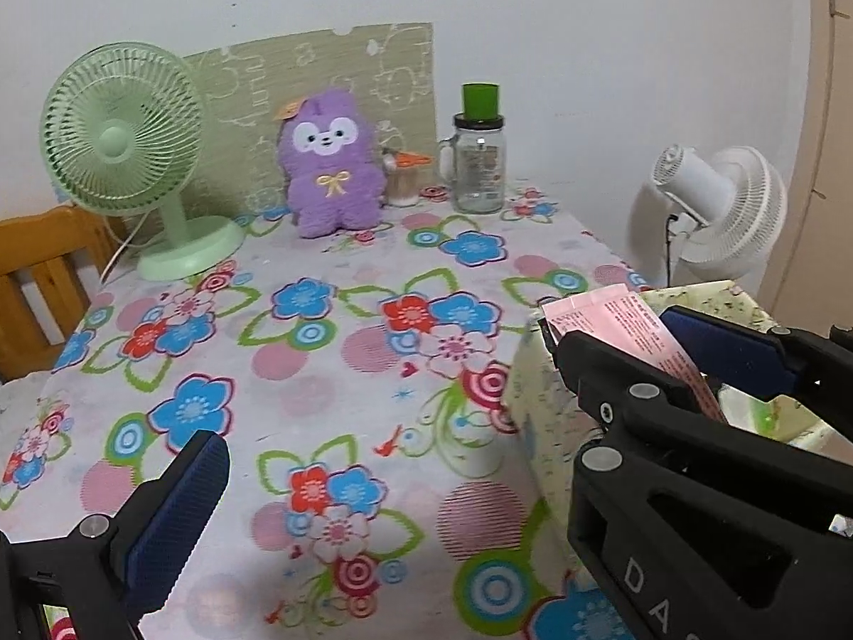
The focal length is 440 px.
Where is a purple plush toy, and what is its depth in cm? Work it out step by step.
Position in the image: (325, 150)
Edges: (285, 172), (373, 154)
Apparent size = √((373 - 285)² + (172 - 154)²) = 90 px
Actual size ≈ 12.6 cm
Depth = focal length · actual size / apparent size = 440 · 12.6 / 90 = 61.6 cm
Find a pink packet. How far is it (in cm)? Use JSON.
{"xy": [613, 313], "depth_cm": 13.5}
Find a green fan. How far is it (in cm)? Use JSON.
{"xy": [124, 115], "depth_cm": 36.6}
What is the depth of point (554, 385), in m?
0.220
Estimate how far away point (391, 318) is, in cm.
43.0
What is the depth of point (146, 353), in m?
0.409
